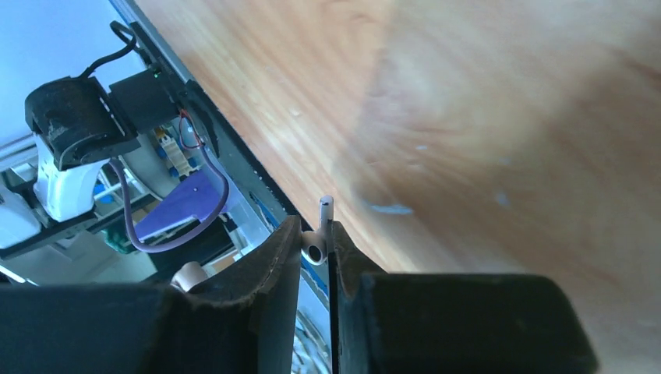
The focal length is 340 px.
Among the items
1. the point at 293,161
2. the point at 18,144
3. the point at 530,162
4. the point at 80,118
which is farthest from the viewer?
the point at 18,144

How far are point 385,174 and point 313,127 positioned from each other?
4.5 cm

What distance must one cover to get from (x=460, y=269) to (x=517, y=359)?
8.7 cm

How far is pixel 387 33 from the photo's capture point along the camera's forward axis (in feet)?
0.27

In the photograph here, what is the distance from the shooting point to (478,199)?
0.09 meters

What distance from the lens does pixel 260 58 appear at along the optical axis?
0.507ft

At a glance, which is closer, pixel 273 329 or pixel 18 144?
pixel 273 329

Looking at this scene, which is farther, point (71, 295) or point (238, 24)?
point (238, 24)

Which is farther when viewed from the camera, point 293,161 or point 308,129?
point 293,161

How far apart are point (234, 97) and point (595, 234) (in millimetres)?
213

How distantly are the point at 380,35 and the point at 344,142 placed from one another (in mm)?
52

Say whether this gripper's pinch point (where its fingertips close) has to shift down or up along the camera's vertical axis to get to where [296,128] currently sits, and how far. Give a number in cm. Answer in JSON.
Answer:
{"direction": "up", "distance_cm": 4.6}

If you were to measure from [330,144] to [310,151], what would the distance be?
0.03 meters

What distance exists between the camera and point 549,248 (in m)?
0.07

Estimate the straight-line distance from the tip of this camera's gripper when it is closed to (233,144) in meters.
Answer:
0.20

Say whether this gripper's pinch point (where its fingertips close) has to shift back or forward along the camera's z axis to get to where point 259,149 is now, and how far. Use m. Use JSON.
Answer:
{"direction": "forward", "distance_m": 0.099}

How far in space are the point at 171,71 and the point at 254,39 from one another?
275 mm

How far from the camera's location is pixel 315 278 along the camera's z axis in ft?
1.05

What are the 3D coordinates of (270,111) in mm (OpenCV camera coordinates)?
(-31, -40, 183)

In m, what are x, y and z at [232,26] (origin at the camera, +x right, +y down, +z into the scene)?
(-0.046, -0.077, 0.161)

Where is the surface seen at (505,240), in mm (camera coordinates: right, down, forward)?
(46, 14, 86)

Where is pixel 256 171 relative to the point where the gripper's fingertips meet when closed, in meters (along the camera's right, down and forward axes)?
(-0.058, -0.030, 0.157)

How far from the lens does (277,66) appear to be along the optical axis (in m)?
0.14

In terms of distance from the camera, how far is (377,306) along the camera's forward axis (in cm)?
3.2

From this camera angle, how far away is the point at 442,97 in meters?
0.08

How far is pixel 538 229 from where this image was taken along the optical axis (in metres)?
0.07

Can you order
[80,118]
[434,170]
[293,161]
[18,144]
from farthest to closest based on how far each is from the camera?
1. [18,144]
2. [80,118]
3. [293,161]
4. [434,170]
